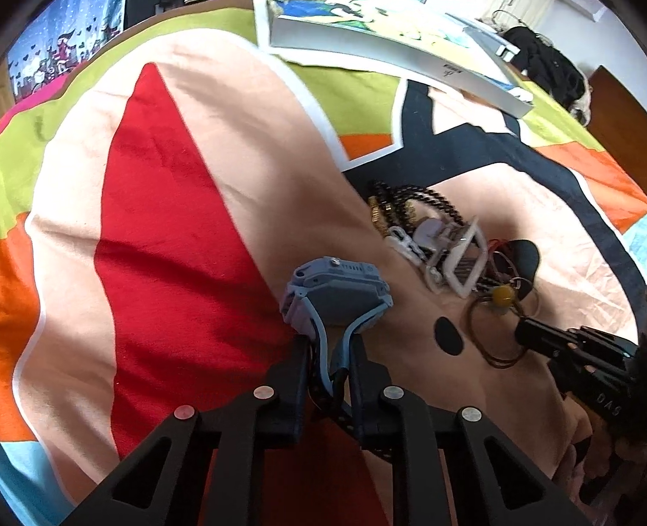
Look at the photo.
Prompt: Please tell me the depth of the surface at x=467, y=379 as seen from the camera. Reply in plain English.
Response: The surface at x=467, y=379 has a depth from the camera of 132 millimetres.

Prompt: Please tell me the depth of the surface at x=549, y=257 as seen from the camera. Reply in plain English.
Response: The surface at x=549, y=257 has a depth from the camera of 213 millimetres.

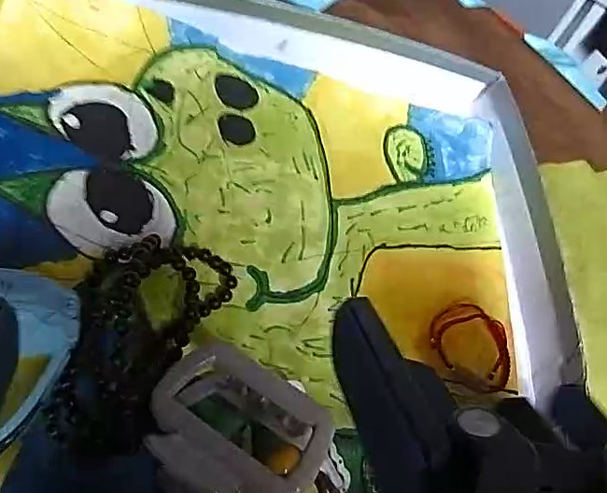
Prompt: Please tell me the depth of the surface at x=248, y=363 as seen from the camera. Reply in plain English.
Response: The surface at x=248, y=363 has a depth from the camera of 197 millimetres.

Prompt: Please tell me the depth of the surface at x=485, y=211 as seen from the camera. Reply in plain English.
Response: The surface at x=485, y=211 has a depth from the camera of 340 millimetres.

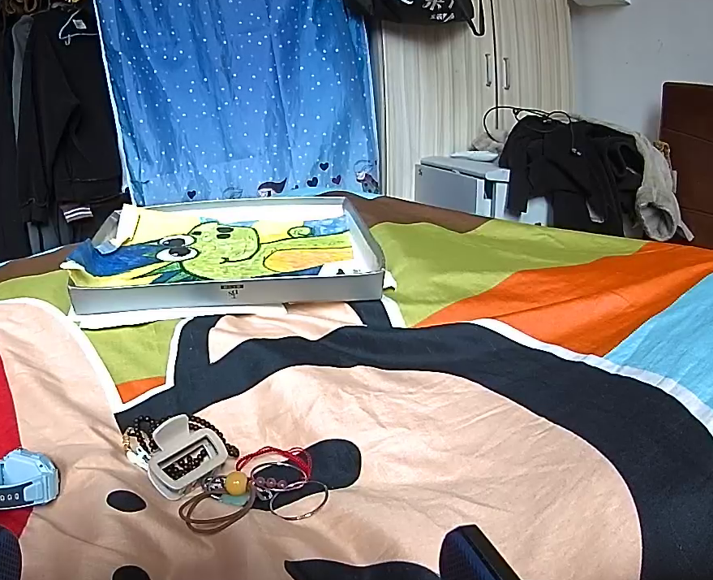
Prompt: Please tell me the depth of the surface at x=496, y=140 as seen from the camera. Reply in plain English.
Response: The surface at x=496, y=140 has a depth from the camera of 1325 millimetres.

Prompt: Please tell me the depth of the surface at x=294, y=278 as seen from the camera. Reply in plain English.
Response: The surface at x=294, y=278 has a depth from the camera of 509 millimetres.

